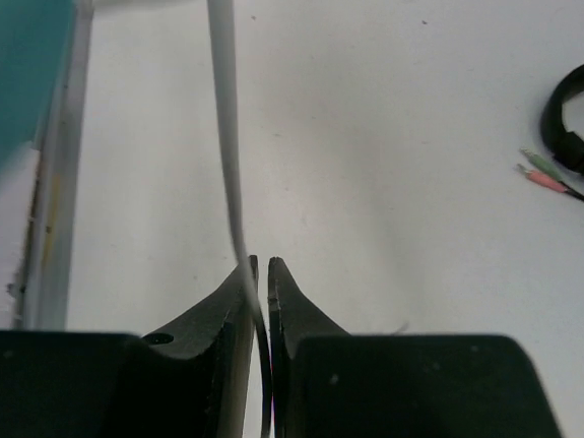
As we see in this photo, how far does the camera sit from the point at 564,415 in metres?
0.29

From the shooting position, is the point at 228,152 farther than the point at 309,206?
Yes

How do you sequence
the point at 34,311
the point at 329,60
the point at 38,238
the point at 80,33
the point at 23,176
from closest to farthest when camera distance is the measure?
the point at 34,311 → the point at 38,238 → the point at 23,176 → the point at 329,60 → the point at 80,33

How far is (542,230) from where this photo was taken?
36.2 cm

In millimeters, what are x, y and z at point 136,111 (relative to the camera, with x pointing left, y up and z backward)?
(171, 118, -432)

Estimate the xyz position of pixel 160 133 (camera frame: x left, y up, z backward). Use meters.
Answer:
(0.138, 0.090, -0.416)

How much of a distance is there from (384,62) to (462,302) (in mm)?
291

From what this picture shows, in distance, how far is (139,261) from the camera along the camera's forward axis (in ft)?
1.13

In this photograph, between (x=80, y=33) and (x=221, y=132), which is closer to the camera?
(x=221, y=132)

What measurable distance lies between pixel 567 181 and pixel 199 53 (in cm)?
42.1

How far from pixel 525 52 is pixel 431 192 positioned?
248 mm

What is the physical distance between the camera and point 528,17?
512 mm

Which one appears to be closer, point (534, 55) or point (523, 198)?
point (523, 198)

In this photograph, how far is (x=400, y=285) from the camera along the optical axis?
33.5cm

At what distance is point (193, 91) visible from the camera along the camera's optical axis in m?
0.45

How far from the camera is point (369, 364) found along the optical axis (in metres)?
0.03

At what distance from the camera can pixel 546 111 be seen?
1.336ft

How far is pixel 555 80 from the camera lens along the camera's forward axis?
0.46 meters

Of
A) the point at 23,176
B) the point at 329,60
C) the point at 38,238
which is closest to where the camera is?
the point at 38,238

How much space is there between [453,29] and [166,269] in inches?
17.61

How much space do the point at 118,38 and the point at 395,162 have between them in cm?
37.8

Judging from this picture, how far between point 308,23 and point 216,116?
0.19 metres

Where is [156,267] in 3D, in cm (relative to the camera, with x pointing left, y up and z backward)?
(11.7, -4.2, -34.1)
